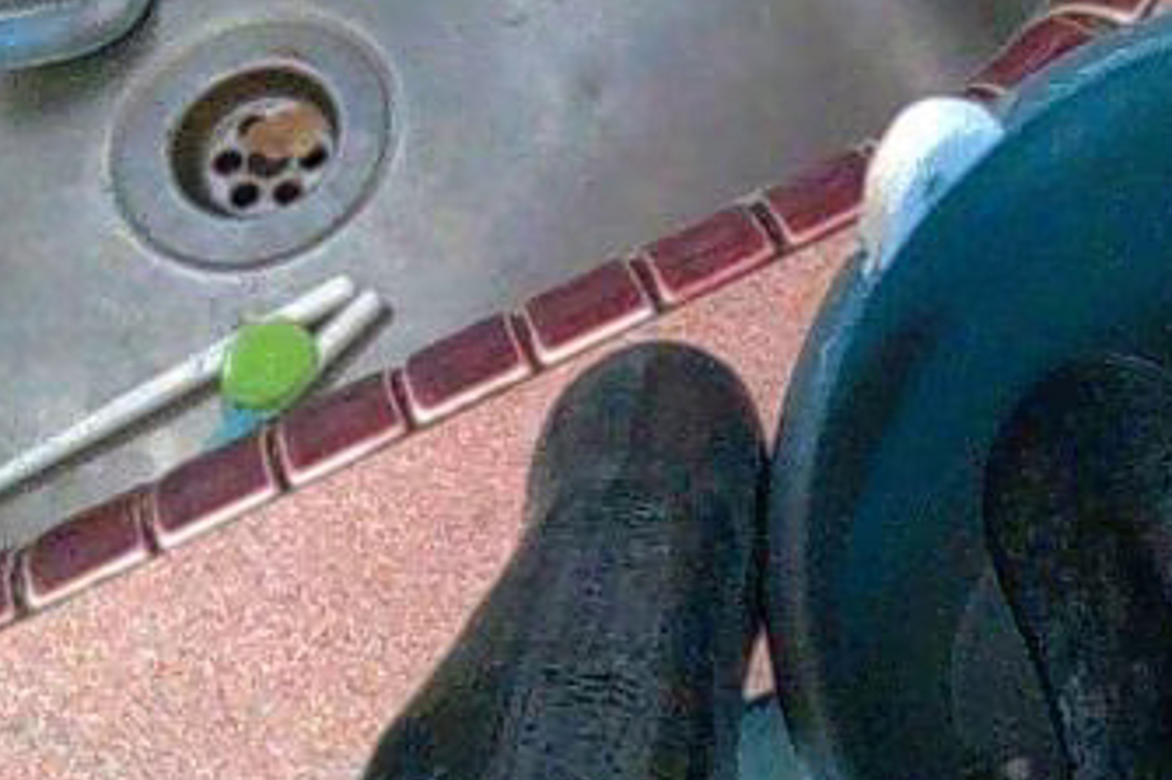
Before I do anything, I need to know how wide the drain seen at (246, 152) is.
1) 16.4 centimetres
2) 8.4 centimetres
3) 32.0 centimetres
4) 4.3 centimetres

2

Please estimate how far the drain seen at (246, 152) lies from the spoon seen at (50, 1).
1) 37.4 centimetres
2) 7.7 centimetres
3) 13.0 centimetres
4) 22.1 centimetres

2

